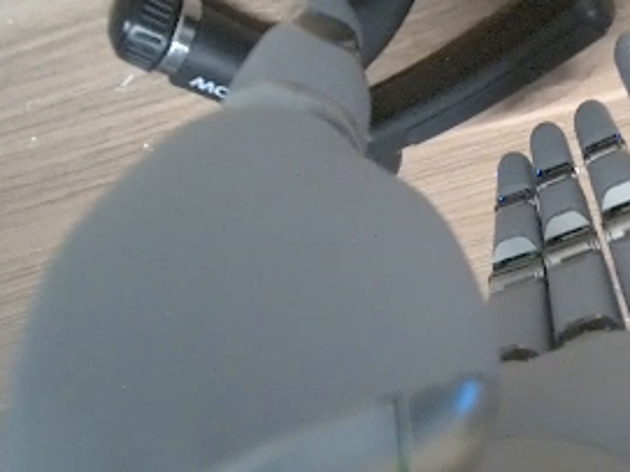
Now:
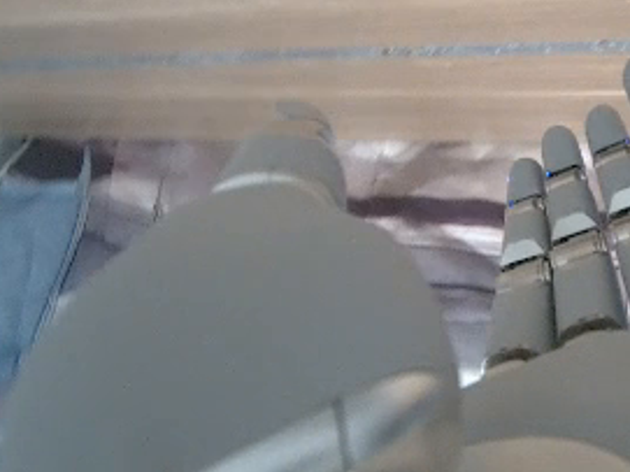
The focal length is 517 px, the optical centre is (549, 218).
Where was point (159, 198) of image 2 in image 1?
out of view
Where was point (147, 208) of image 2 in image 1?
out of view
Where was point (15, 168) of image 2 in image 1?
out of view
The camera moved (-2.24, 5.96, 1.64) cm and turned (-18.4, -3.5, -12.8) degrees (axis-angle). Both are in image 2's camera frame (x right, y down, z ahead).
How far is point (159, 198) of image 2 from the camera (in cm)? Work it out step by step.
Same point in image 1: out of view, so can't triangulate
Estimated depth ~ 83.4 cm
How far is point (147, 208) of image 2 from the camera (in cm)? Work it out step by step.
Same point in image 1: out of view, so can't triangulate
Estimated depth ~ 83.8 cm
